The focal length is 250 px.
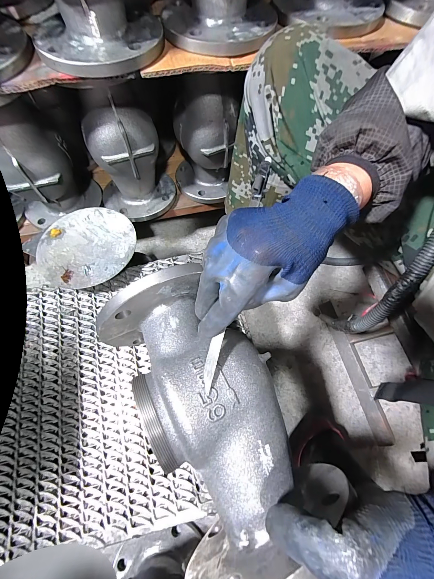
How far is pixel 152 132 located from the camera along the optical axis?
1.473 feet

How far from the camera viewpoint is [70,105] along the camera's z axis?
51.0 cm

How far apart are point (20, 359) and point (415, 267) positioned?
58.6 centimetres

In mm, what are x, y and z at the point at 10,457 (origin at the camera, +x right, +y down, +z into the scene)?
(-287, 233, 341)

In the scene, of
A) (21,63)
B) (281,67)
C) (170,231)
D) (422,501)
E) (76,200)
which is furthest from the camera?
(170,231)

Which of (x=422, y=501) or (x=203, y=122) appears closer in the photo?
(x=422, y=501)

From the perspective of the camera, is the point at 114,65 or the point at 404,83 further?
the point at 114,65

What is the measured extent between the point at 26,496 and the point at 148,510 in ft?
0.533

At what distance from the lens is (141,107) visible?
1.720 ft

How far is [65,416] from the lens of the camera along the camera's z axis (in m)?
0.364

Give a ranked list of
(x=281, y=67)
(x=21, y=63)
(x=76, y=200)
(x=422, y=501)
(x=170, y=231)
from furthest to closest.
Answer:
(x=170, y=231), (x=76, y=200), (x=21, y=63), (x=281, y=67), (x=422, y=501)

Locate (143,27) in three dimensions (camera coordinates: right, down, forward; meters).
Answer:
(-0.103, -0.367, 0.344)

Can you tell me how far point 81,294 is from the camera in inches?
17.11

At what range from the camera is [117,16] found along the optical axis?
313 mm

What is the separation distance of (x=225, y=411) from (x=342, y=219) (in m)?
0.201

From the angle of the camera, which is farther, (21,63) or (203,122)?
(203,122)

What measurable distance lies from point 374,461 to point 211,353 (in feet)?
1.691

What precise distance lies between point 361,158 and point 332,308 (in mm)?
416

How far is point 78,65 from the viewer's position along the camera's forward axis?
1.004ft

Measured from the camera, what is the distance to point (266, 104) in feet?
1.009

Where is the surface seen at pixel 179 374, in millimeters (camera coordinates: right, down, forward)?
(-36, 83, 238)

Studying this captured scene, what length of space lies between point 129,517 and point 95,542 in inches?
1.72

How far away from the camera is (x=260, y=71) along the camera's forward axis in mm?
304
